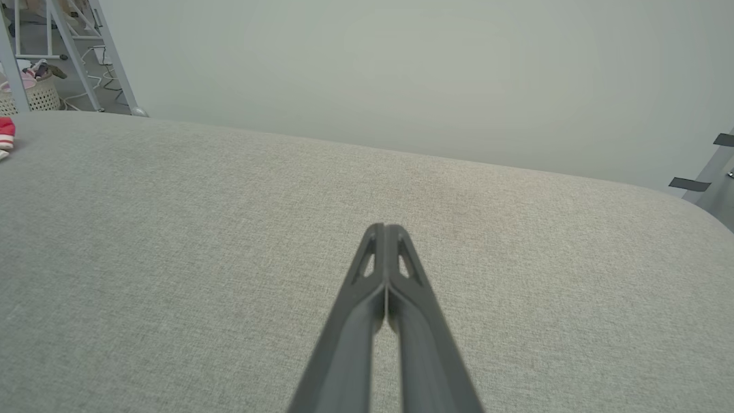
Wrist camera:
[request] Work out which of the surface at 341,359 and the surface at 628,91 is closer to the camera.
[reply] The surface at 341,359 is in front.
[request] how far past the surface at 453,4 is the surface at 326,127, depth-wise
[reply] Around 192 mm deeper.
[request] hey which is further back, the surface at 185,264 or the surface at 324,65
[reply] The surface at 324,65, it's more distant.
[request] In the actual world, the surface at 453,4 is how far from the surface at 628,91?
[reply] Approximately 309 mm.
